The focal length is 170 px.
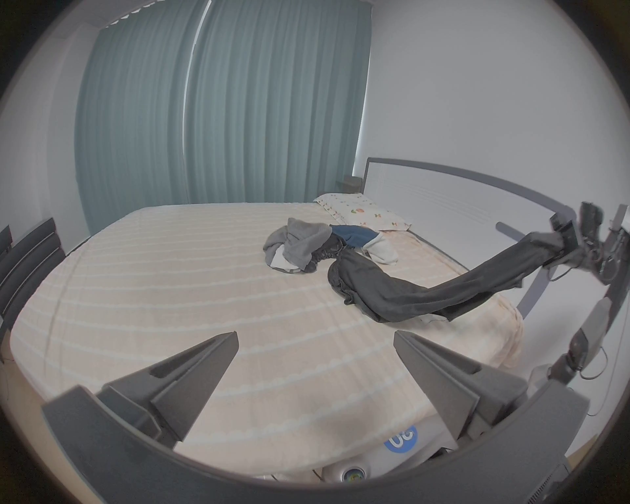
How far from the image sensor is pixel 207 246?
627mm

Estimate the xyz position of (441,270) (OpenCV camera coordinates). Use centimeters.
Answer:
(56.4, 8.4, 64.9)

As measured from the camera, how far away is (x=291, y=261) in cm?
51.9

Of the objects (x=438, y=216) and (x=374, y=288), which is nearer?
(x=374, y=288)

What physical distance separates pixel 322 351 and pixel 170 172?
1916 millimetres

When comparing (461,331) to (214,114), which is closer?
(461,331)

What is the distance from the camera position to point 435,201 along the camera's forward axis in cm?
78.2

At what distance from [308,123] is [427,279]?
1615 millimetres

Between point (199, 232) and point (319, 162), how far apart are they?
1.347m

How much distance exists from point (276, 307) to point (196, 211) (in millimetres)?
1030

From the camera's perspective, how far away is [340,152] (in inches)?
63.39

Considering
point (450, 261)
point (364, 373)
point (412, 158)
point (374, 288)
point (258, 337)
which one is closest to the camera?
point (364, 373)

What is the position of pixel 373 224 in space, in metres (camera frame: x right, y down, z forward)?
(0.335, -0.153, 0.938)

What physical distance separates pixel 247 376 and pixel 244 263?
0.374 meters

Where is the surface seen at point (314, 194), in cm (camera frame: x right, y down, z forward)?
(-0.6, -61.3, 177.8)

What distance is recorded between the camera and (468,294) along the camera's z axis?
0.262 m

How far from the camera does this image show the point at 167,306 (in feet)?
1.118

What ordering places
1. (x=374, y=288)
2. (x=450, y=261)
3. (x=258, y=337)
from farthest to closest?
(x=450, y=261)
(x=374, y=288)
(x=258, y=337)

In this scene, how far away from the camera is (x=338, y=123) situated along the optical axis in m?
1.445

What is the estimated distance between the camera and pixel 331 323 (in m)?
0.386

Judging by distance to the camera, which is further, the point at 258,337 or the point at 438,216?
the point at 438,216

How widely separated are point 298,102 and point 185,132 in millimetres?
1075

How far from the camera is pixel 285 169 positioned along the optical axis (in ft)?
5.055
